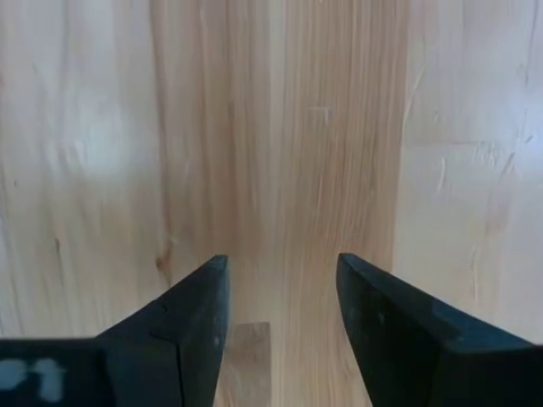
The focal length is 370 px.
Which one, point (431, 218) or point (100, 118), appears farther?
point (431, 218)

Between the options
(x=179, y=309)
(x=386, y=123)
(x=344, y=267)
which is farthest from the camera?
(x=386, y=123)

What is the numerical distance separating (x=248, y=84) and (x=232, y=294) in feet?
0.221

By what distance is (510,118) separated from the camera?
0.129m

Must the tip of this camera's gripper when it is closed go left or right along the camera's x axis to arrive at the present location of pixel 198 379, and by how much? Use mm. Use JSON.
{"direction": "left", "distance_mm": 18}

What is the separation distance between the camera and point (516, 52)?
0.125 metres

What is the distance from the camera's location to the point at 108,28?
9.9cm

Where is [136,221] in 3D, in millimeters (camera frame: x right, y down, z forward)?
(-42, 5, 111)

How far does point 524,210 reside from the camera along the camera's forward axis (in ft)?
0.452

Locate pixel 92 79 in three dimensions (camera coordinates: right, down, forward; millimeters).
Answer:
(-51, -35, 101)

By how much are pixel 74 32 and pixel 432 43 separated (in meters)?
0.107

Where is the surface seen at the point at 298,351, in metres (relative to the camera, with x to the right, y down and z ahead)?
(0.009, 0.053, 0.131)

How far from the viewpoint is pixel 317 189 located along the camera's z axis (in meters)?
0.121

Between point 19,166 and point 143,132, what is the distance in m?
0.036

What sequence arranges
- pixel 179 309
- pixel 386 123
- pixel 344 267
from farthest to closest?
pixel 386 123, pixel 344 267, pixel 179 309

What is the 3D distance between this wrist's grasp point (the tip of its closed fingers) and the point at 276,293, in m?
0.019

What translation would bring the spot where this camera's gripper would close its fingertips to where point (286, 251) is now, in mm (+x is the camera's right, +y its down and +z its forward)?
(0, -4, 13)

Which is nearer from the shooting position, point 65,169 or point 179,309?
point 179,309

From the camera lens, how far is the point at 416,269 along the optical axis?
13.4cm

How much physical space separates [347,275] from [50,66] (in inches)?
3.89

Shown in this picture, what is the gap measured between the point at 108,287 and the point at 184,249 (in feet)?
0.089

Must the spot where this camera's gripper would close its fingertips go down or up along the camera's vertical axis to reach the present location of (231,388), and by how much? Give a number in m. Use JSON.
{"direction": "down", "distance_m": 0.046}

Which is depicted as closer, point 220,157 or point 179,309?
point 179,309

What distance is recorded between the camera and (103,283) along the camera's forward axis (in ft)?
0.369

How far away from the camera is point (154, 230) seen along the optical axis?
11.2cm

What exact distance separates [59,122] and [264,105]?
2.34 inches

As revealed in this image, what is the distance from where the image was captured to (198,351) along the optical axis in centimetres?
6.6
